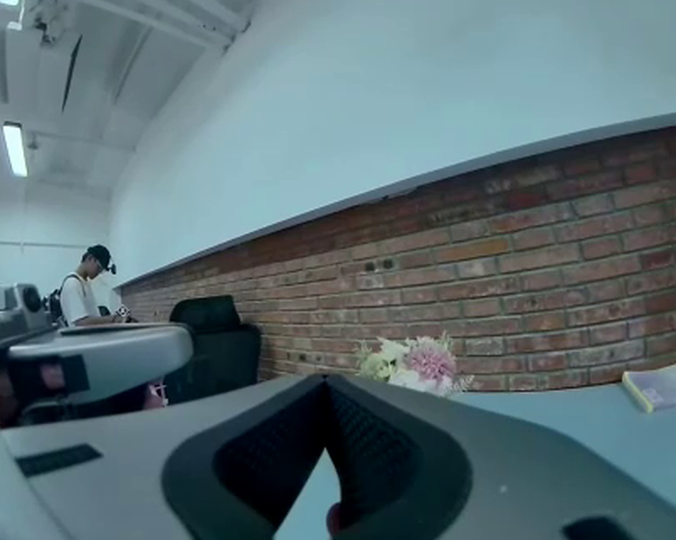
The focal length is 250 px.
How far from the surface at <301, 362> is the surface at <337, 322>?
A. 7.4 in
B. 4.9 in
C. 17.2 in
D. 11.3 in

D. 11.3 in

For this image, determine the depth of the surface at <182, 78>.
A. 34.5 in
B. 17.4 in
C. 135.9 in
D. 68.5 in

D. 68.5 in

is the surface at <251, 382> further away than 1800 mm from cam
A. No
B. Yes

A. No

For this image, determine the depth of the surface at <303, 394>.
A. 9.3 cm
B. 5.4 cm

A. 9.3 cm

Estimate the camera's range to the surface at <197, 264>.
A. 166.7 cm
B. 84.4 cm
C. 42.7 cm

A. 166.7 cm

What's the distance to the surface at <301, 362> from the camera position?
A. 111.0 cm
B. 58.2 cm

A. 111.0 cm

